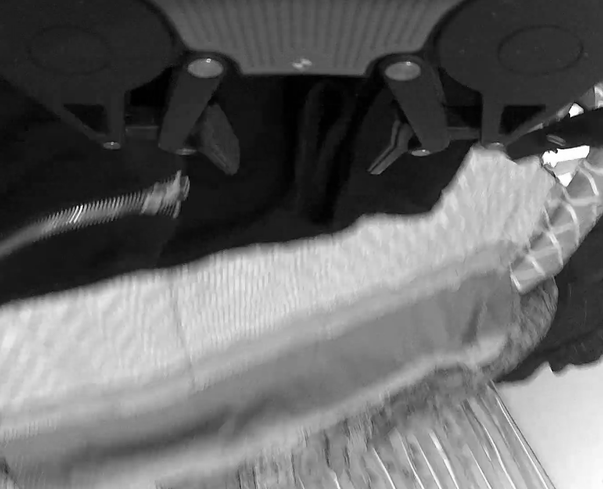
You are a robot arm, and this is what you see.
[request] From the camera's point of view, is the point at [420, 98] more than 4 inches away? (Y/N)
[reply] N
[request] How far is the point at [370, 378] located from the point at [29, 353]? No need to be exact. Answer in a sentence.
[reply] The direct distance between the point at [370, 378] and the point at [29, 353] works out to 29 inches.
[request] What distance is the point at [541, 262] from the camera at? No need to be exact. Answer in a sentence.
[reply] Relative to the camera, the point at [541, 262] sits at a depth of 32 inches.
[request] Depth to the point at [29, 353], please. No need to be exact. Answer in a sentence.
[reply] Relative to the camera, the point at [29, 353] sits at a depth of 10 inches.
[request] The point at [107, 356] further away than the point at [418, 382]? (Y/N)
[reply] N
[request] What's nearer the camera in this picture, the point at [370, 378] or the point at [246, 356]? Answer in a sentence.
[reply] In the comparison between the point at [370, 378] and the point at [246, 356], the closer to the camera is the point at [246, 356].
